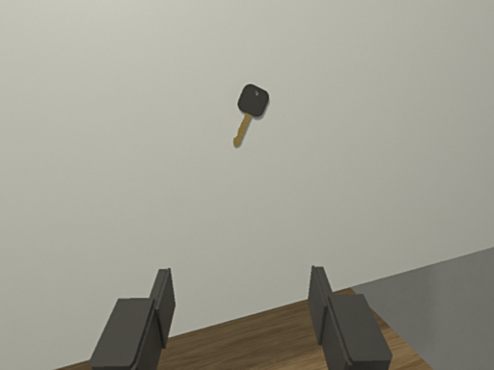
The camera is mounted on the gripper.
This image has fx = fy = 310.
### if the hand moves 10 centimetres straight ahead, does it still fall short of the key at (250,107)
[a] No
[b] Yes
[b] Yes

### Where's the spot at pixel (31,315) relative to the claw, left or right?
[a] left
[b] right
[a] left

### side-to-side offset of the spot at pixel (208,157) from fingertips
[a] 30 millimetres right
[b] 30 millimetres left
[b] 30 millimetres left

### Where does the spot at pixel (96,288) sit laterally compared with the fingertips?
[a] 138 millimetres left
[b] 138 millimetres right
[a] 138 millimetres left

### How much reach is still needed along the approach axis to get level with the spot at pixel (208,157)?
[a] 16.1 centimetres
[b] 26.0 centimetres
[a] 16.1 centimetres

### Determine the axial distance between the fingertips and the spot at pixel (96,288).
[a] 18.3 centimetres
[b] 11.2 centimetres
[b] 11.2 centimetres

